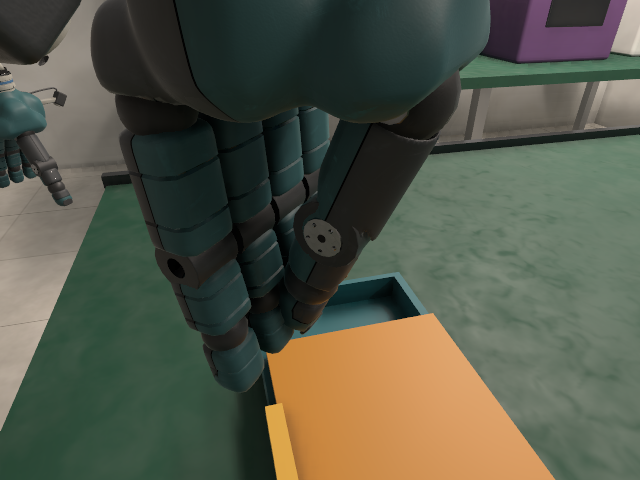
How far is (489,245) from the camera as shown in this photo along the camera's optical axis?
2.044 ft

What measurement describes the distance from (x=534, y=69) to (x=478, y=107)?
0.358 metres

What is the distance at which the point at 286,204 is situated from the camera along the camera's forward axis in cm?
21.0

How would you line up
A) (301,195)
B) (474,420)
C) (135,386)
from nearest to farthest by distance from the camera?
(301,195)
(474,420)
(135,386)

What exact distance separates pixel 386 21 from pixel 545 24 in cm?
252.9

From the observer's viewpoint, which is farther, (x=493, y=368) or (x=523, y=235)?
(x=523, y=235)

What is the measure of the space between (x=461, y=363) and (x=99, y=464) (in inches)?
12.33

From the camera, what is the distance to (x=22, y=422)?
14.59 inches

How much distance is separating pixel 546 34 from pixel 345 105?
2548 millimetres

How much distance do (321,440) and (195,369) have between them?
176 millimetres

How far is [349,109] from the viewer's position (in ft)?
0.360

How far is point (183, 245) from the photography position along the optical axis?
0.519ft

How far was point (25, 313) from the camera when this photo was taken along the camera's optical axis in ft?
5.376

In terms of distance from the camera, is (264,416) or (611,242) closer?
(264,416)

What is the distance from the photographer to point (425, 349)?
0.376m

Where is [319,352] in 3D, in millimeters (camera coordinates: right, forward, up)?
(0, 373, -101)

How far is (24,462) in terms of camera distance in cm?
33.9

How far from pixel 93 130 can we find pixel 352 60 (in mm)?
3248

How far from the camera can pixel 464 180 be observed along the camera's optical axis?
32.73 inches

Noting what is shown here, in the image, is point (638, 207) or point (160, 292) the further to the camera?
point (638, 207)

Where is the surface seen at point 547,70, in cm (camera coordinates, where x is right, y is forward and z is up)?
(111.3, 203.0, 82.9)

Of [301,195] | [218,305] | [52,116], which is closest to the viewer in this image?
[218,305]

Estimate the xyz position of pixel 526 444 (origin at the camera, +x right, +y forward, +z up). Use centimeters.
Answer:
(14.8, 29.8, -14.7)
